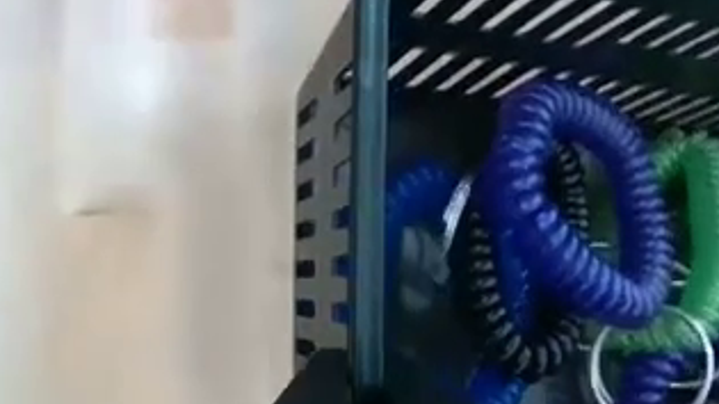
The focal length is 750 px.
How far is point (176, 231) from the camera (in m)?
0.329
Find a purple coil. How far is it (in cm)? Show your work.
Pixel: (551, 112)
Edges: (538, 82), (607, 323)
Apparent size = √((607 - 538)² + (323 - 82)²) = 251 px
True size ≈ 5.2 cm
Distance = focal length × true size / apparent size = 750 × 5.2 / 251 = 15.5 cm
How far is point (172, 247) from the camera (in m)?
0.326
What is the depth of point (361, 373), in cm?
9.6
